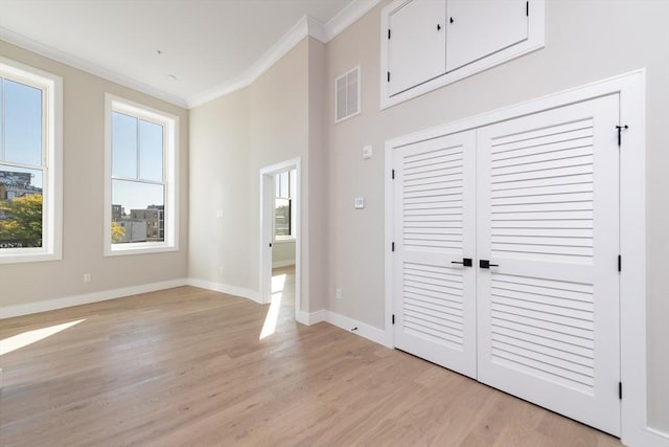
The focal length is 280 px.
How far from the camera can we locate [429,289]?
102 inches

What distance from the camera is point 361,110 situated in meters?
3.18

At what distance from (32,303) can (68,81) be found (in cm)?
318

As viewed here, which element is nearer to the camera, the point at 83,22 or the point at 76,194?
the point at 83,22

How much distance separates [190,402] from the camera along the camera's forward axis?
2.00 metres

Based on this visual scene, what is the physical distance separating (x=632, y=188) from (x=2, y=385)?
4.48 metres

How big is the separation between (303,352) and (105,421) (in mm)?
1504

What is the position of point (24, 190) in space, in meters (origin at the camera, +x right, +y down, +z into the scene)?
(-4.26, -0.46, 3.91)

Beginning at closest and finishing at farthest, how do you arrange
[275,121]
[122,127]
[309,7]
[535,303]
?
[535,303] < [309,7] < [275,121] < [122,127]

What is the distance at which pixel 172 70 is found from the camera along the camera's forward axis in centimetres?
452

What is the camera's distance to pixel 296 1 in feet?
10.2

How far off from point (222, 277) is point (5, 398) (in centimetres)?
312

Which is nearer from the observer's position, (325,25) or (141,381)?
(141,381)

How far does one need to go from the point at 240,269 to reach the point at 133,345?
6.73 ft

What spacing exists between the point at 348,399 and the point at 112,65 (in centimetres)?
562

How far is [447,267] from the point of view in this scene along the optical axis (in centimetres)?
244

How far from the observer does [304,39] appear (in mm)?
3512

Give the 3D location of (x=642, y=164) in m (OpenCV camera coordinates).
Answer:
(1.70, -0.32, 1.57)

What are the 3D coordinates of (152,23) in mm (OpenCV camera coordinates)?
(-2213, -2422, 3453)

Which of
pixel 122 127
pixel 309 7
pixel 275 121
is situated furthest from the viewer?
pixel 122 127

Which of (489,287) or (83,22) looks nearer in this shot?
(489,287)

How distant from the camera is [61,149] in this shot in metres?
4.09

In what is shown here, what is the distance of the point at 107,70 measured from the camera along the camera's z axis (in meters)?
4.50
